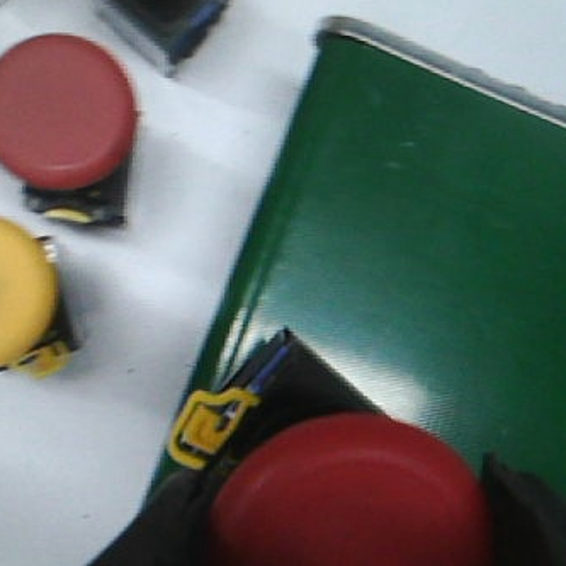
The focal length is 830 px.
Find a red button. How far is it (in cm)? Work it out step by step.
Pixel: (56, 104)
Opposite edges: (33, 38), (82, 186)
Span in the image = √((82 − 33)² + (186 − 38)²) = 156 px
Actual span ≈ 3.8 cm
Depth = focal length × actual span ÷ span in the image = 830 × 3.8 ÷ 156 = 20.2 cm
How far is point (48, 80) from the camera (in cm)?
20.8
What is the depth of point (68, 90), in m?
0.208
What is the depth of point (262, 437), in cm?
14.5
